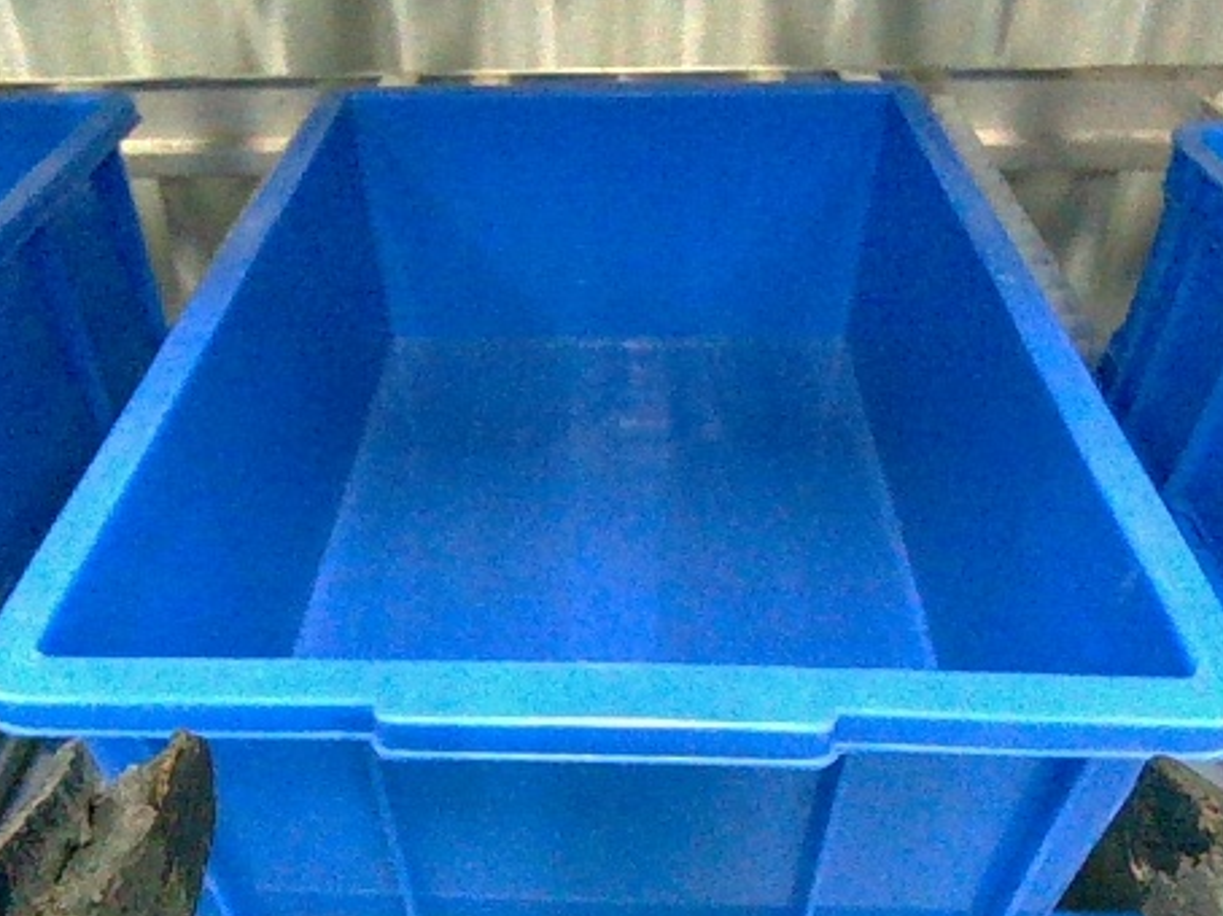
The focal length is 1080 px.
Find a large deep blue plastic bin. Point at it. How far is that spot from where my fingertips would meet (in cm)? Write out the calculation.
Where the fingertips would meet: pixel (670, 782), depth: about 10.0 cm
Large deep blue plastic bin: pixel (623, 515), depth: about 61.1 cm
Ahead = object depth - fingertip depth = 61.1 - 10.0 = 51.1 cm
Right of the fingertips: about 1.4 cm
Down from the fingertips: about -3.7 cm
Straight-line distance = sqrt(ahead^2 + right^2 + down^2) = sqrt(51.1^2 + 1.4^2 + (-3.7)^2) = 51.3 cm
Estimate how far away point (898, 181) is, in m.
0.619
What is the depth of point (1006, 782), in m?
0.307
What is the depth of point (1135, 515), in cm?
33.3
